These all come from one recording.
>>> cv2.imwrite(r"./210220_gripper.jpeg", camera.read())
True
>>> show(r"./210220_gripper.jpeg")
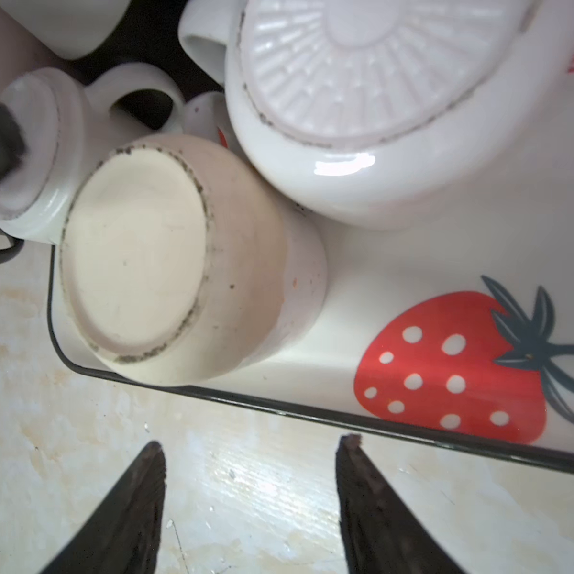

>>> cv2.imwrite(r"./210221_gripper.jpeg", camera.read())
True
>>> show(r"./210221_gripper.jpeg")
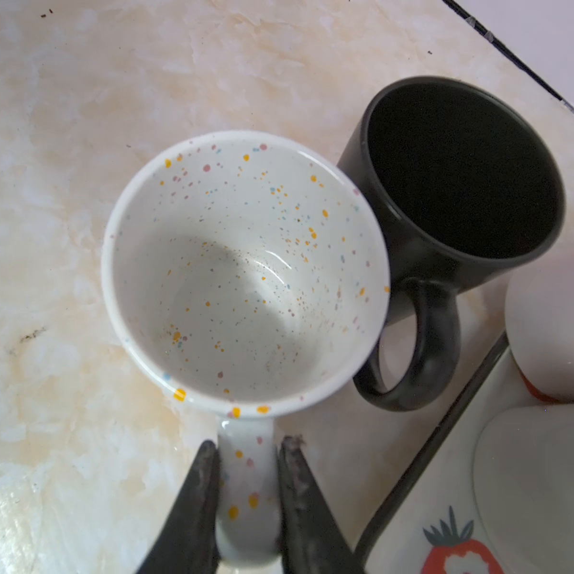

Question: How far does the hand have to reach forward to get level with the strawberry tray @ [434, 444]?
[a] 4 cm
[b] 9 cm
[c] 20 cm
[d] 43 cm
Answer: a

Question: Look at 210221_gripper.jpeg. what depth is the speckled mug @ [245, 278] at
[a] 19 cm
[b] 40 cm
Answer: a

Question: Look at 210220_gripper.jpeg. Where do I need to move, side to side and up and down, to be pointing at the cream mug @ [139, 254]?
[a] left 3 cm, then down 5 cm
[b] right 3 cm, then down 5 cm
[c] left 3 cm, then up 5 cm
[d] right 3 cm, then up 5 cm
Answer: c

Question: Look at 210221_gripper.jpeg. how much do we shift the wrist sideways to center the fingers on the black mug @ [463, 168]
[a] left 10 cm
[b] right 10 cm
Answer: b

